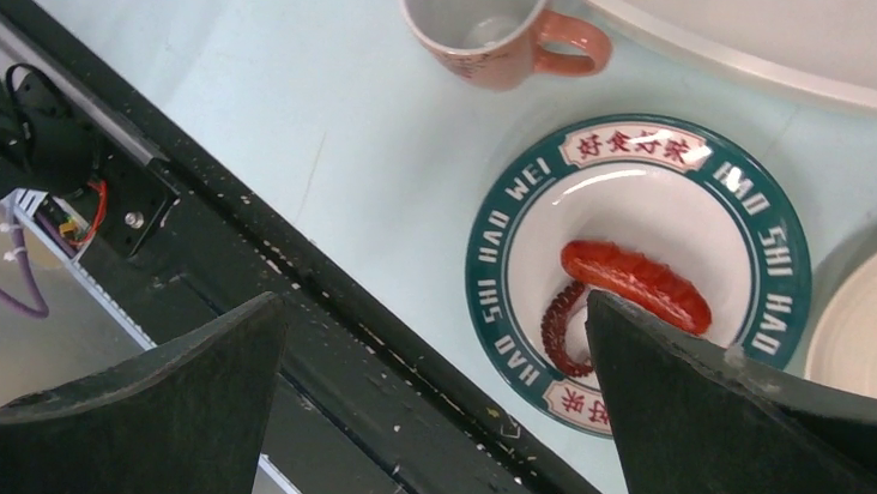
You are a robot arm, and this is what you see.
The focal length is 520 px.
How far off is the mug at column 479, row 19 from the hand's fingertips in m? A rough figure will do. Use a full sentence. Answer: The mug at column 479, row 19 sits 0.27 meters from the gripper's fingertips.
How much more forward travel do the fingers need to be level with the white plate at column 818, row 24 in m? A rough figure will do. Use a full sentence. Answer: The gripper's remaining advance to be level with the white plate at column 818, row 24 is 0.22 meters.
How much do the fingers need to go left or right to get in line with the white plate at column 818, row 24 in m? A rough figure will do. Use a full sentence. Answer: The side offset from the fingertips to the white plate at column 818, row 24 works out to 0.24 meters right.
